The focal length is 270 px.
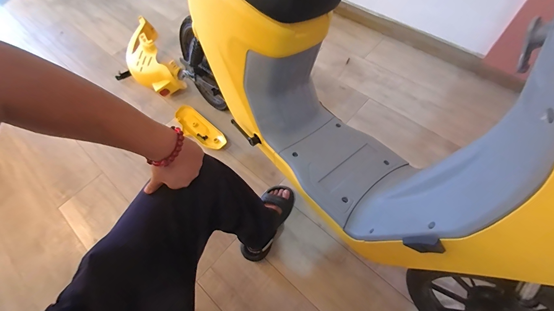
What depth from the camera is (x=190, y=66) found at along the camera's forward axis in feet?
3.182

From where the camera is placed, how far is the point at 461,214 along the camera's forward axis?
0.373 meters

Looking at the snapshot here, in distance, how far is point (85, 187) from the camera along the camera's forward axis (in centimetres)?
106.0

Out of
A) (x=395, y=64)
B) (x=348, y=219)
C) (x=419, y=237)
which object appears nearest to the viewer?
(x=419, y=237)

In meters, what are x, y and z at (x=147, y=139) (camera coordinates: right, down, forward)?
(-0.192, -0.024, 0.398)

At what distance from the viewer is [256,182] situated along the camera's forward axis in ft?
3.497

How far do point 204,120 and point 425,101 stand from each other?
0.962 metres

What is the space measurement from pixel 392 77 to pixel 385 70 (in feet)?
0.175

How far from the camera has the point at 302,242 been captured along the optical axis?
0.916 meters

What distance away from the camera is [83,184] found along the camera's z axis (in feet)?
3.487

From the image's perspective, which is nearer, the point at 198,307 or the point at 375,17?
the point at 198,307

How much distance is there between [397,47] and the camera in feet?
4.335

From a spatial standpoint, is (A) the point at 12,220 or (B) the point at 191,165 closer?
(B) the point at 191,165

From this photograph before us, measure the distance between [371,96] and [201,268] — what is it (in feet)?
3.166

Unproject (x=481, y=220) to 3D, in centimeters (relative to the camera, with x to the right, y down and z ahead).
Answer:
(26.2, 8.3, 33.6)

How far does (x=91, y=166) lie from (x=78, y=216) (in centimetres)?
20.2

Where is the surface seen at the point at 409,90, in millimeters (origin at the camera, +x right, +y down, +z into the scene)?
(600, -293, 1191)

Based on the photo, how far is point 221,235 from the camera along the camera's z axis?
931 millimetres

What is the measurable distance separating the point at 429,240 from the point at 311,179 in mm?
329

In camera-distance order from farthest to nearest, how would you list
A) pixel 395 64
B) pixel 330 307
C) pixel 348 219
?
pixel 395 64 > pixel 330 307 > pixel 348 219

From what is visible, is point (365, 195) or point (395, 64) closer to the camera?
point (365, 195)

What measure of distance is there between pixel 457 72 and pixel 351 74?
47.4 centimetres

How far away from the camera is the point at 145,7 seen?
1598 millimetres
